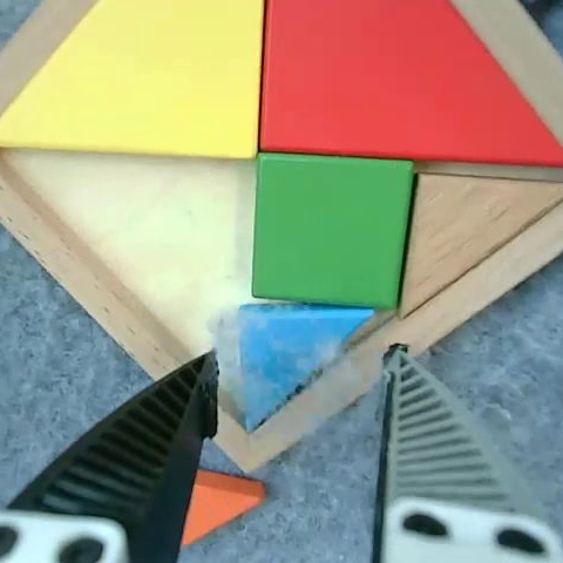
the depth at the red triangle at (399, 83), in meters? Maybe 0.11 meters.
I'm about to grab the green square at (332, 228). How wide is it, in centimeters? 4 centimeters wide.
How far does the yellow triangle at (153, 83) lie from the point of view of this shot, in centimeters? Close to 12 centimeters.
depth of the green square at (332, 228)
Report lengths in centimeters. 12 centimeters, roughly.
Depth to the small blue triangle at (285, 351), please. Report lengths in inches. Its depth is about 5 inches.
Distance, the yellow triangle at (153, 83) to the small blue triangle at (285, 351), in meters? Close to 0.07 meters.
